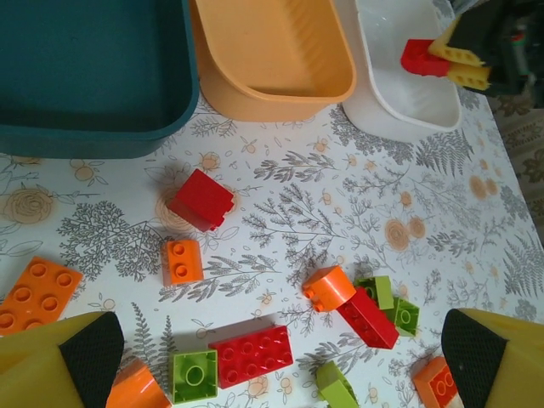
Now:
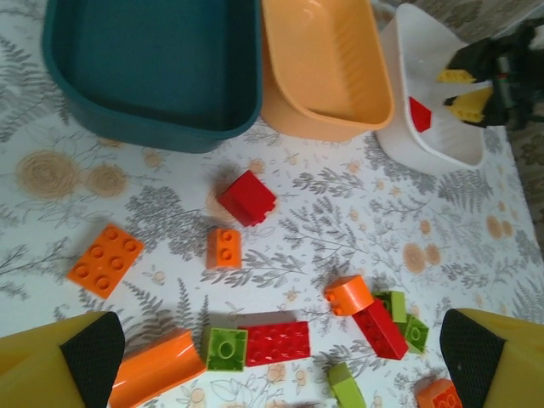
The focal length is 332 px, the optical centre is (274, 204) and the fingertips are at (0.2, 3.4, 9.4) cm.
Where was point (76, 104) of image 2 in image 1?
out of view
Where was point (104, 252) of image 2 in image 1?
[31, 292]
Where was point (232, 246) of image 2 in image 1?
[187, 258]
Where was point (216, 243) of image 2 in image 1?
[168, 258]
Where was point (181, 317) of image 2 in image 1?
[141, 346]
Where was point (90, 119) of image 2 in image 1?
out of view
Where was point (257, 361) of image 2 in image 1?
[233, 381]
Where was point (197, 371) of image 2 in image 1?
[164, 406]
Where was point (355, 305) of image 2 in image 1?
[338, 298]
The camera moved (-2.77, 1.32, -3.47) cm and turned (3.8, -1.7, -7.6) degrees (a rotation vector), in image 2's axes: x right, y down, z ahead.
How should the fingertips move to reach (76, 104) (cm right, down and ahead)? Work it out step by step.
Match in image 1: out of view, so can't triangulate
Depth by eye ≈ 21.7 cm
Right of the camera ≈ -13.1 cm
Down from the camera ≈ -6.6 cm
From the fingertips = (right, down, depth) − fingertips = (-13.1, -6.6, 21.7) − (0.2, 3.4, 9.4) = (-13.3, -10.0, 12.3) cm
If I closed now, would that point be between the fingertips? no
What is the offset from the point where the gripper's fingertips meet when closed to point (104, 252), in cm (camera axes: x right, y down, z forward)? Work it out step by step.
Match in image 1: (31, 292)
Lens distortion: small
Without the rotation = (31, 292) rotated by (-3.8, 1.7, 7.6) degrees = (31, 281)
Shift in x = 31 − 104 = -73 px
Pixels from centre = 31 − 274 = -243 px
Depth = (focal length × move right − pixels from centre × move ahead) ÷ shift = (332 × (-2.77) − (-243) × (-3.47)) ÷ (-73) = (-919.64 − 843.21) ÷ (-73) = -1762.85 ÷ (-73) = 24.1 cm
Right of the camera ≈ -12.5 cm
Down from the camera ≈ 3.5 cm
From the fingertips = (right, down, depth) − fingertips = (-12.5, 3.5, 24.1) − (0.2, 3.4, 9.4) = (-12.7, 0.1, 14.7) cm
If I closed now, would that point be between the fingertips? no
